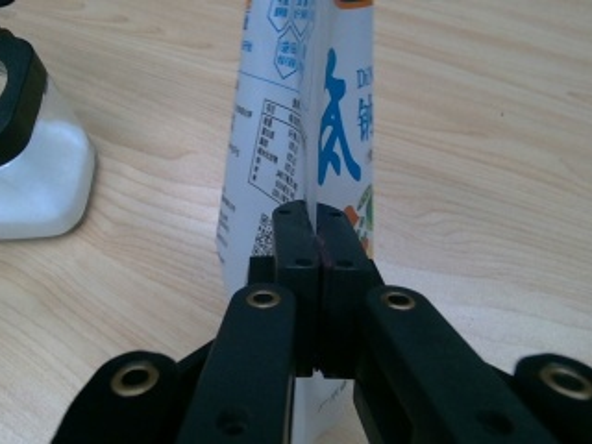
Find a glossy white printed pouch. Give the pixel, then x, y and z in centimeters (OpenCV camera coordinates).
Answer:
[298, 119], at (0.1, -2.7, 10.7)

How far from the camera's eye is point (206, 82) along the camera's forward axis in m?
0.29

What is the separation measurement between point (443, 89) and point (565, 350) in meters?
0.18

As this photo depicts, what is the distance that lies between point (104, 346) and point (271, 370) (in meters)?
0.17

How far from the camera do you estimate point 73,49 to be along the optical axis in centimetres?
31.2

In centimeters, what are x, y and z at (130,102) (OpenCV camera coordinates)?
(-11.9, -8.5, 28.1)

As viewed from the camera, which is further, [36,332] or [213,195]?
[213,195]

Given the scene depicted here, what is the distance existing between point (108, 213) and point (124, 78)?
0.394 ft

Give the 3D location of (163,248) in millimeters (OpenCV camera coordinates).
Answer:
(-75, 15, 223)

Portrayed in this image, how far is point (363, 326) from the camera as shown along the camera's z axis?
0.243 ft

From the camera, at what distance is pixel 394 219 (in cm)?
23.3

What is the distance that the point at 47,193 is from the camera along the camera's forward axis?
0.21 metres

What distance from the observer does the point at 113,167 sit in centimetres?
25.2

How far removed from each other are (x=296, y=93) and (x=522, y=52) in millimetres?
273

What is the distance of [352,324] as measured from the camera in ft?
0.26

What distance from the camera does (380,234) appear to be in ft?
0.75

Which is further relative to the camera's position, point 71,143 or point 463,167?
point 463,167

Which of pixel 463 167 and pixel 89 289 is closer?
pixel 89 289
